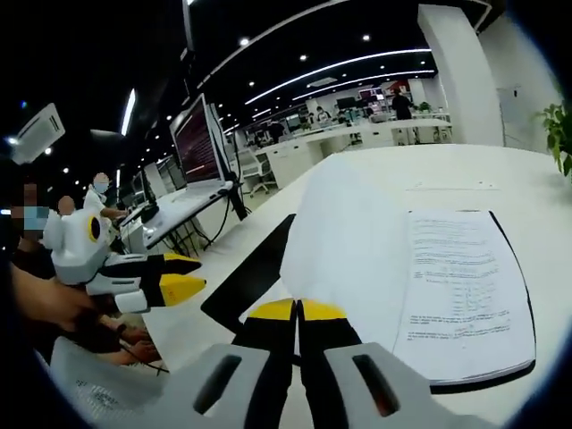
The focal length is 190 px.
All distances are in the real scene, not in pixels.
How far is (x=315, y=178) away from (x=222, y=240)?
0.42m

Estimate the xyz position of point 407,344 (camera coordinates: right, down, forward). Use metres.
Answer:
(0.108, 0.119, 0.125)

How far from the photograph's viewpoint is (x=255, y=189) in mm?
3373

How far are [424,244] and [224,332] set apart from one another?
0.31 metres

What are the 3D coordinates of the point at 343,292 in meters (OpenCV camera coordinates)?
(0.063, 0.092, 0.218)

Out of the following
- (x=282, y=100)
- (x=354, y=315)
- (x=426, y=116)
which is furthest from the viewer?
(x=282, y=100)

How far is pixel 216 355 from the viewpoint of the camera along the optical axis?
4.9cm

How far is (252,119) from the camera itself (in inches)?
207.27

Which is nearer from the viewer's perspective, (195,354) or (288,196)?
(195,354)

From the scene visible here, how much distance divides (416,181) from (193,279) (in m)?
0.54

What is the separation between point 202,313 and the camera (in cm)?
25.9

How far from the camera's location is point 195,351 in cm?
18.9

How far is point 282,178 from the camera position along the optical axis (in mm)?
2884

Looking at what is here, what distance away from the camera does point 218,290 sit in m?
0.30

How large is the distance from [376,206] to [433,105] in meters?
6.73

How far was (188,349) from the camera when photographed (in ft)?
0.63

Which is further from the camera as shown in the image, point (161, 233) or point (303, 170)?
point (303, 170)

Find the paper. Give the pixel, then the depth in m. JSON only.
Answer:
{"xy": [349, 231], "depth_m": 0.333}
